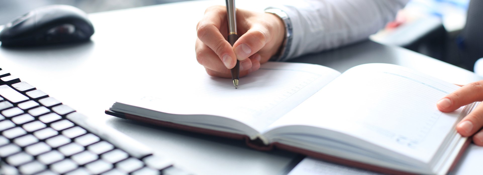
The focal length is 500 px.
camera proximity the notebook page seen at <246, 99> vs the surface at <327, 126> = the surface at <327, 126>
the dark pen grip z distance from camera = 480 millimetres
depth of the surface at <298, 35> = 574 millimetres
the surface at <28, 129> depth from viewpoint = 364 millimetres
the surface at <197, 136> camera range = 406 millimetres
distance between the notebook page seen at <246, 99> and the dark pen grip seen at <237, 65> = 59 millimetres
the surface at <197, 136> → the surface at <327, 126> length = 107 millimetres
